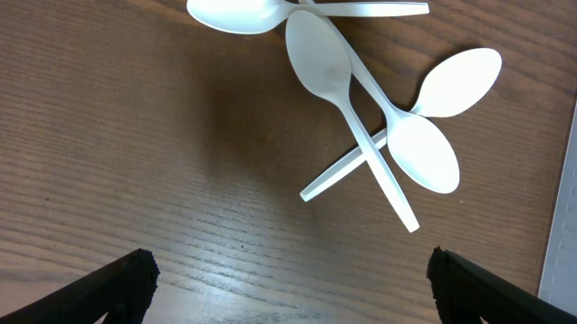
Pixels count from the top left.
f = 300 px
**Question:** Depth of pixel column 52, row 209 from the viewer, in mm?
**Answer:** 193 mm

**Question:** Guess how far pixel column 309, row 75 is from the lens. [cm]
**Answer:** 19.8 cm

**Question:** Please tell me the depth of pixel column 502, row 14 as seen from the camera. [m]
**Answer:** 0.221 m

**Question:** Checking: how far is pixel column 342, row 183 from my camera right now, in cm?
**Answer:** 21.2 cm

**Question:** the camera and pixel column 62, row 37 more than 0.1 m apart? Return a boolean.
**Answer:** true

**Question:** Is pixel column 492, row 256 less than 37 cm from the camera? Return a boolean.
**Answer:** true

